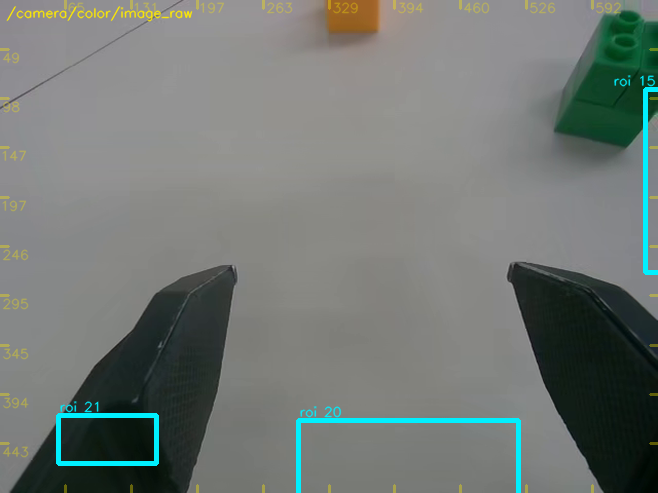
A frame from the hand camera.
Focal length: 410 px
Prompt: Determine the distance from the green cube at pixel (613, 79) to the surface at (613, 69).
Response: 0.4 centimeters

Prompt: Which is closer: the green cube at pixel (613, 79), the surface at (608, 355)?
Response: the surface at (608, 355)

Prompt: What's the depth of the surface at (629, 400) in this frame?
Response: 6.2 centimeters

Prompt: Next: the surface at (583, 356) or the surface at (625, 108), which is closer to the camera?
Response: the surface at (583, 356)

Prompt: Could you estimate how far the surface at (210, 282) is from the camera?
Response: 8.4 centimeters

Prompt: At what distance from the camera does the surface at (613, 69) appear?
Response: 15.3 centimeters

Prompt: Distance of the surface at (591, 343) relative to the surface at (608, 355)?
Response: 0.4 centimeters

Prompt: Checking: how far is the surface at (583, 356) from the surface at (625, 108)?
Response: 13.8 centimeters

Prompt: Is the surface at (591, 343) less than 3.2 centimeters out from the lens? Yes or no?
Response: no

